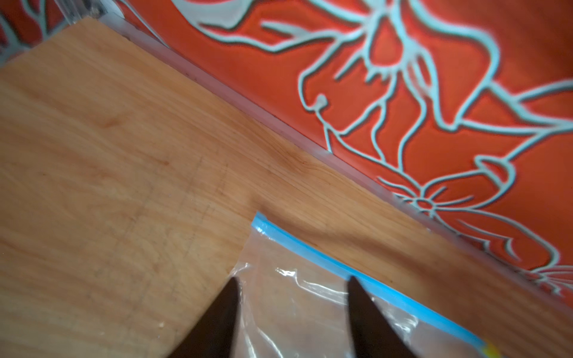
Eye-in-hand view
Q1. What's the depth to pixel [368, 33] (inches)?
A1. I'd say 6.5 in.

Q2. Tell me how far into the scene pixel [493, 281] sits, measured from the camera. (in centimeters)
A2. Depth: 29.5 cm.

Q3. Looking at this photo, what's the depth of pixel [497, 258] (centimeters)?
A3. 33.2 cm.

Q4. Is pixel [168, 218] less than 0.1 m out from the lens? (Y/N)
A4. N.

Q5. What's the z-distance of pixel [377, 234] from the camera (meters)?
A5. 0.254 m.

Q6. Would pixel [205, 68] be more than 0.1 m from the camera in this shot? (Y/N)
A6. Y.

